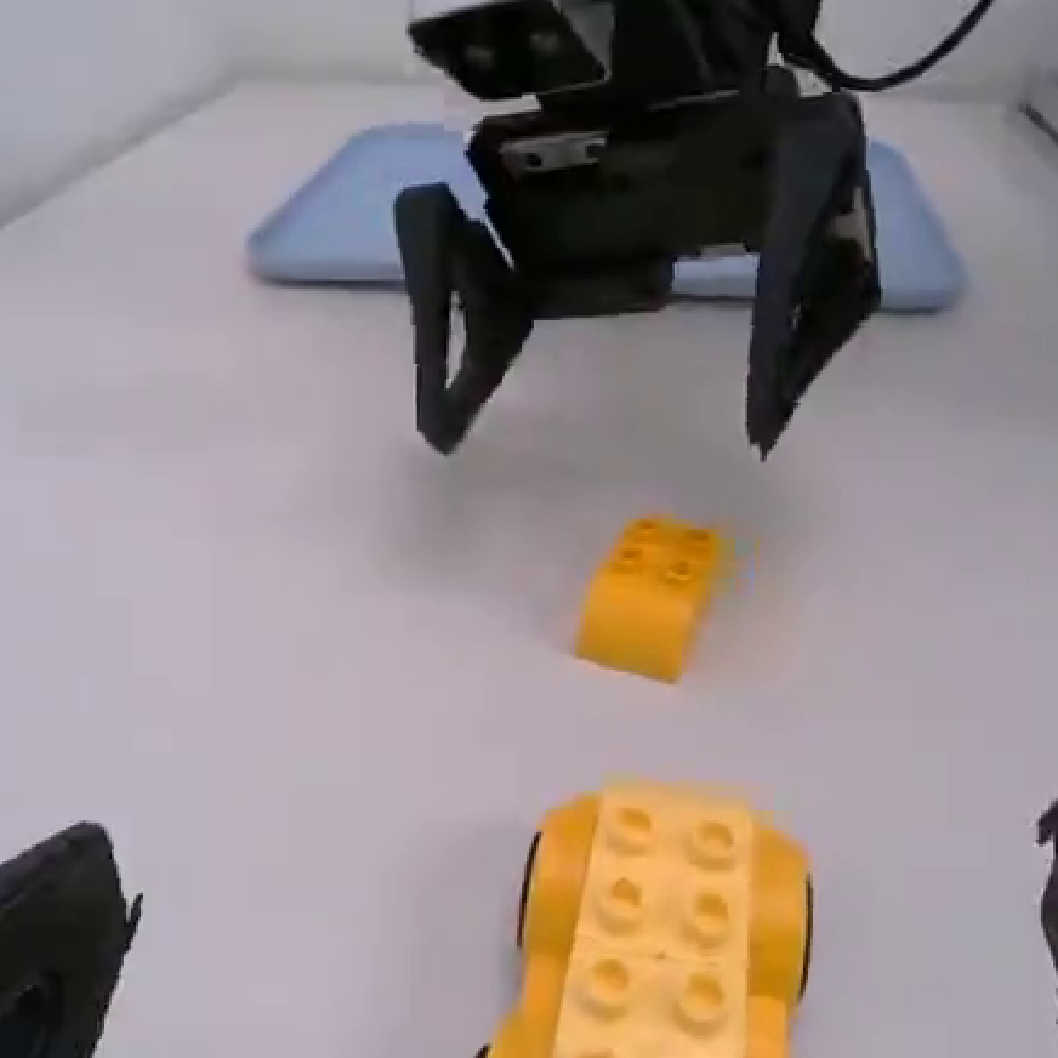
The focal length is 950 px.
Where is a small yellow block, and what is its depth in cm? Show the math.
Location: (649, 593)
Edges: (597, 574), (701, 616)
Span in pixels = √((701 − 597)² + (616 − 574)²) = 112 px
Actual span ≈ 3.3 cm
Distance = focal length × actual span ÷ span in pixels = 950 × 3.3 ÷ 112 = 28.0 cm
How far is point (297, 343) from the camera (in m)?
0.44
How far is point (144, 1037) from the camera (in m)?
0.20
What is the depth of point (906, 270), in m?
0.50
